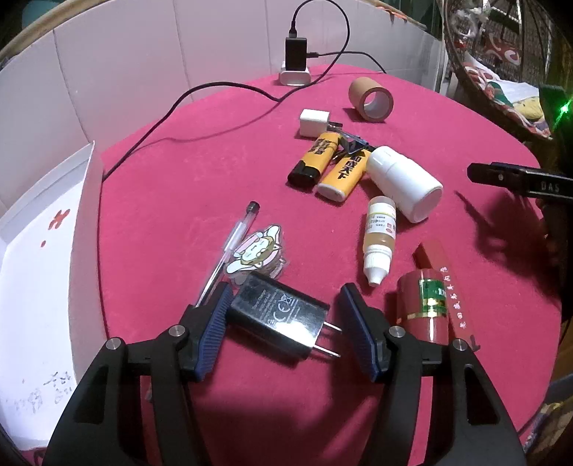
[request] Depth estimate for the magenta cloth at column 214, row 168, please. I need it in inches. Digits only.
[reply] 7.8
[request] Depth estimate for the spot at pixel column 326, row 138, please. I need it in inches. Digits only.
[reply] 7.8
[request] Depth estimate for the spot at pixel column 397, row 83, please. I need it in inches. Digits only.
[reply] 15.7
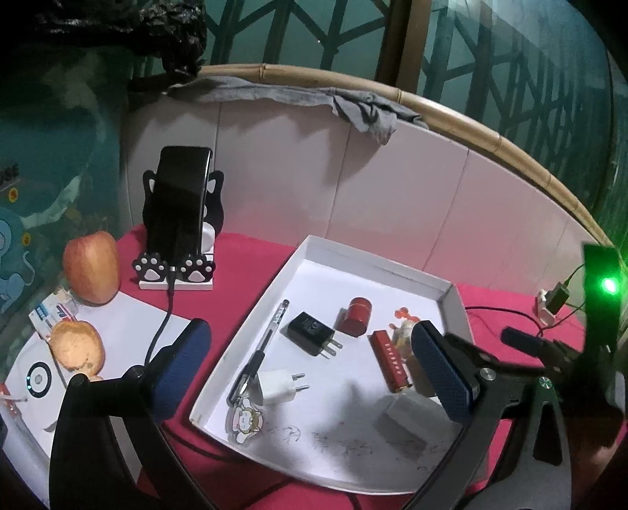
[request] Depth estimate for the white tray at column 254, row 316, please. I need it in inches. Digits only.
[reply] 8.9
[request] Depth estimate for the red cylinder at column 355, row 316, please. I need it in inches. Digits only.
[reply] 10.2
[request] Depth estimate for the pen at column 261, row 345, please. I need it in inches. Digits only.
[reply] 9.0
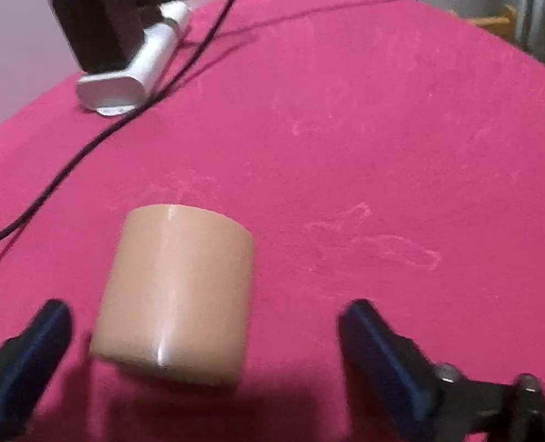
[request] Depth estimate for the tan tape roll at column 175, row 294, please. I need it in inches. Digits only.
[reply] 3.4
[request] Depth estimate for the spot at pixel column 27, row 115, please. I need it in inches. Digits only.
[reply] 8.9
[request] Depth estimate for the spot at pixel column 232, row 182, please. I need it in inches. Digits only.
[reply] 6.6
